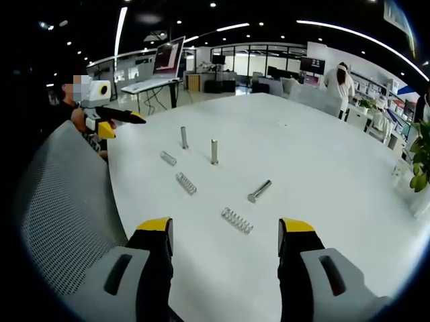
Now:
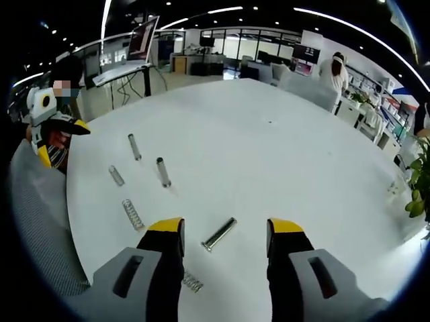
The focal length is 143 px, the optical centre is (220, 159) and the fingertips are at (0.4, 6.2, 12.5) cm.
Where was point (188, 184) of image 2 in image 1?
[230, 163]
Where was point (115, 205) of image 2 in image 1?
[169, 178]
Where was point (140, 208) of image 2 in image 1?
[193, 179]
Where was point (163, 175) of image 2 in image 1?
[213, 154]
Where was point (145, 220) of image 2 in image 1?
[198, 186]
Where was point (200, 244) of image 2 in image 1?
[247, 198]
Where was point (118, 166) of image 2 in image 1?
[169, 152]
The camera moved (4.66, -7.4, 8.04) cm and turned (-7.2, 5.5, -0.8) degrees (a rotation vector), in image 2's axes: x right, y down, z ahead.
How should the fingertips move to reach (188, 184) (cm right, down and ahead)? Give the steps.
Same point in image 1: (230, 163)
Lens distortion: small
Without the rotation = (230, 163) rotated by (7.2, -5.5, 0.8) degrees = (216, 145)
Shift in y = 145 - 184 = -39 px
Pixels from centre = 145 - 159 = -14 px
Depth = (focal length * move down - pixels from centre * move ahead) / shift = (143 * (-7.4) - (-14) * 8.04) / (-39) = (-1058.2 - (-112.56)) / (-39) = -945.64 / (-39) = 24.2 cm
Right of the camera: about -5.6 cm
Down from the camera: about 4.4 cm
From the fingertips = (right, down, depth) - fingertips = (-5.6, 4.4, 24.2) - (0.4, 6.2, 12.5) = (-6.0, -1.8, 11.7) cm
Between the fingers? no
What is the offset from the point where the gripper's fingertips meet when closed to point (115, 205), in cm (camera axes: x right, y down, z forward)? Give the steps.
Same point in image 1: (169, 178)
Lens distortion: too large to triangulate
Depth: about 18.1 cm
Right of the camera: about -17.4 cm
Down from the camera: about 7.8 cm
From the fingertips = (right, down, depth) - fingertips = (-17.4, 7.8, 18.1) - (0.4, 6.2, 12.5) = (-17.8, 1.6, 5.6) cm
Between the fingers? no
